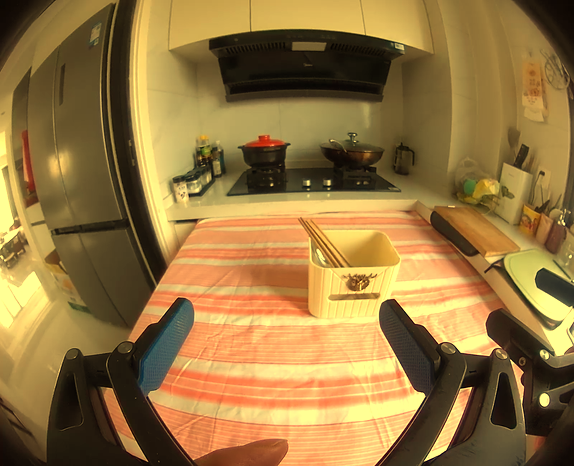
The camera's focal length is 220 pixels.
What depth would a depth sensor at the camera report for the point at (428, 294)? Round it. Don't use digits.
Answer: forty-one centimetres
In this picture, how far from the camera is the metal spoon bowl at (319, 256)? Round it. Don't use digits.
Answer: forty-two centimetres
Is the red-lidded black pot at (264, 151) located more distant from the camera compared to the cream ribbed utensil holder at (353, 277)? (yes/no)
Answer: yes
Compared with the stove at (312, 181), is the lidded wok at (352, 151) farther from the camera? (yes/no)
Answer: no
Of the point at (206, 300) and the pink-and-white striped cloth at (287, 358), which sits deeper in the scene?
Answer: the point at (206, 300)
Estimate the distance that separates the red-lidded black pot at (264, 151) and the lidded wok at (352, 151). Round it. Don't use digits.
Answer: thirty-eight centimetres
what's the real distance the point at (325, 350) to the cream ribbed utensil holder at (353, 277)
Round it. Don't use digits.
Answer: thirteen centimetres
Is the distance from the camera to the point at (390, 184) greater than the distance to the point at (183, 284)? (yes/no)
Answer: yes
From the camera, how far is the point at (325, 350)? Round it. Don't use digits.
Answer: thirty-three centimetres
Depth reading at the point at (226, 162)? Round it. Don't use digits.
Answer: one hundred twenty-four centimetres
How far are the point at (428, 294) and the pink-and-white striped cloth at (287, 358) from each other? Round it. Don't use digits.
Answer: thirty-four centimetres
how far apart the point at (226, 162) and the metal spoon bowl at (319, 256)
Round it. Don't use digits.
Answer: one hundred four centimetres
